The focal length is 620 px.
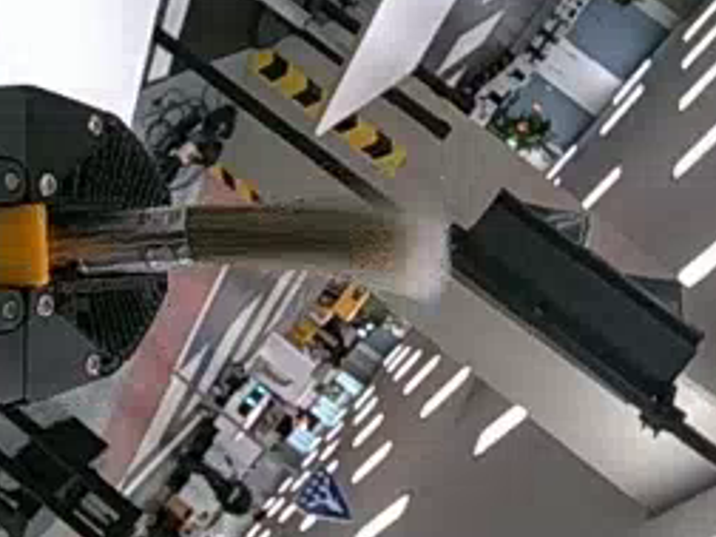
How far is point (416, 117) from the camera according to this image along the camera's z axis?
244.1 centimetres

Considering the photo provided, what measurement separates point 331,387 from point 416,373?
2.076 meters

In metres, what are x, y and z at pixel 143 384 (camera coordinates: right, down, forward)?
(-1.923, 1.041, 5.563)

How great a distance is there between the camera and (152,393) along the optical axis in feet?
19.811

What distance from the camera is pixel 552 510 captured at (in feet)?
13.274

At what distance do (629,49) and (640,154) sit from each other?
5.085 metres

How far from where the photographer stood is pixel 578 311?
1.787m

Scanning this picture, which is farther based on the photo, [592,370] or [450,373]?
[450,373]

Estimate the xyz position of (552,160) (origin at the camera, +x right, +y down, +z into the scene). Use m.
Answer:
(4.155, -2.320, 13.066)

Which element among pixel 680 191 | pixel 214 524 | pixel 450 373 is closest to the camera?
pixel 680 191

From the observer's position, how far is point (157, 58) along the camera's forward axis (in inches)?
83.54

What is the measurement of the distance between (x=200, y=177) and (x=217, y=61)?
0.828 meters

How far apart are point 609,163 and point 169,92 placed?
8666 mm

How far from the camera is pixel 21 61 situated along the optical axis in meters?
0.474

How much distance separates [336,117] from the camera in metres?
1.428

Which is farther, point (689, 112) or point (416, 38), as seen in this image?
point (689, 112)

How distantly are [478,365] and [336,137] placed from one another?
1.225 m

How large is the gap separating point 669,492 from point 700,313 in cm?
83.0

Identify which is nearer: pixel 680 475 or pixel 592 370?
pixel 592 370

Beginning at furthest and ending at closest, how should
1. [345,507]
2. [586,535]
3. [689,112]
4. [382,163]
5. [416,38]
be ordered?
1. [689,112]
2. [345,507]
3. [586,535]
4. [382,163]
5. [416,38]

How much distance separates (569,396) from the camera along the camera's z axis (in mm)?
2763

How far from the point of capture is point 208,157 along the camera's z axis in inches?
107.76

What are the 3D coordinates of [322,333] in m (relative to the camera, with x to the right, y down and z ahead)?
(-0.660, 1.200, 11.479)
